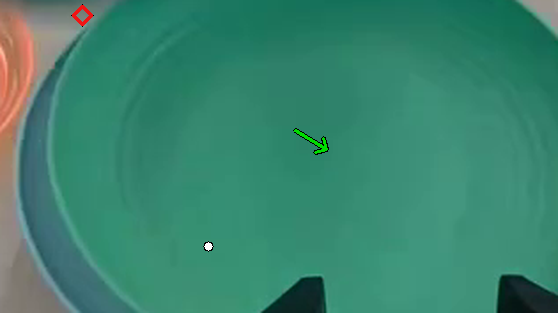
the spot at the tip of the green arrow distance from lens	287mm
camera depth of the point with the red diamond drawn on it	355mm
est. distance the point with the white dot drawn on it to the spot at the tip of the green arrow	77mm
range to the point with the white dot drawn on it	253mm
